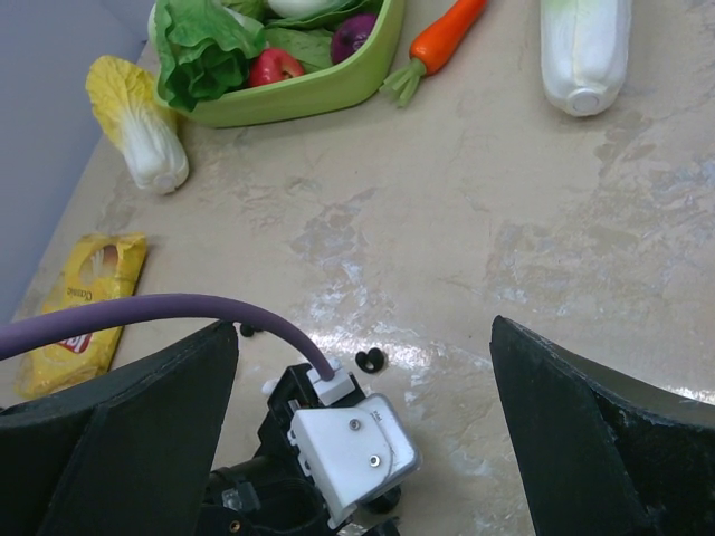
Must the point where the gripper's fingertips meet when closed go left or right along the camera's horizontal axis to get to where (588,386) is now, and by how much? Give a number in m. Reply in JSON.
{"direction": "right", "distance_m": 0.045}

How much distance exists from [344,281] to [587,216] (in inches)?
9.33

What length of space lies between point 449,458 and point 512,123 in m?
0.33

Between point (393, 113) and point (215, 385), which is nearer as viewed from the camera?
point (215, 385)

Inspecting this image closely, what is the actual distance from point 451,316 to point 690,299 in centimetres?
18.4

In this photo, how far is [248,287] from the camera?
508 mm

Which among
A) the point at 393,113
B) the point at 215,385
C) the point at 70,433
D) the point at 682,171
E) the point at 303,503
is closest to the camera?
the point at 70,433

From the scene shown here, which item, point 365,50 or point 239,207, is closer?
point 365,50

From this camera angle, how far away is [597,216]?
382mm

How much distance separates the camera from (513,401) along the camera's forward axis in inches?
4.94

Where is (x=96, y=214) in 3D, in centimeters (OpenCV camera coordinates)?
(-42.7, -9.5, 68.9)

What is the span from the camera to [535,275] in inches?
15.11

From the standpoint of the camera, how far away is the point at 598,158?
15.79 inches

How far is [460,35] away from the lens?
0.50 meters

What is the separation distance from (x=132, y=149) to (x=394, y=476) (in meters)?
0.56

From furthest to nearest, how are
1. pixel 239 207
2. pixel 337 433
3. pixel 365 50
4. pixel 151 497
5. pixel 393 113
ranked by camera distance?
1. pixel 239 207
2. pixel 393 113
3. pixel 365 50
4. pixel 337 433
5. pixel 151 497

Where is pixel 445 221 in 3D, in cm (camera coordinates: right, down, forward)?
(7.9, -5.3, 43.9)

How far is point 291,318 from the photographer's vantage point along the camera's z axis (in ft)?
1.54

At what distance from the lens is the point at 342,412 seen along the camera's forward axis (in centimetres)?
22.0

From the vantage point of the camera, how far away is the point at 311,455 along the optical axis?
219 mm

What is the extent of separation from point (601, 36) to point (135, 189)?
63.8cm

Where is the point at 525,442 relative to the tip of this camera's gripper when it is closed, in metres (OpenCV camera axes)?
(0.044, 0.027, -0.034)

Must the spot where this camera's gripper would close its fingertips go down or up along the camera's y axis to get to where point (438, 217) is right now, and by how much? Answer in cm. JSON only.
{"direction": "up", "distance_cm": 7.6}

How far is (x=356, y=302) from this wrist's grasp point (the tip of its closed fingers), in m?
0.30

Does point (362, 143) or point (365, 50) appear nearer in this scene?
point (365, 50)

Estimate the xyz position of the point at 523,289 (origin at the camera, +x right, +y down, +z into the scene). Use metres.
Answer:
(0.137, 0.013, 0.384)

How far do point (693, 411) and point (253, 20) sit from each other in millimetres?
613
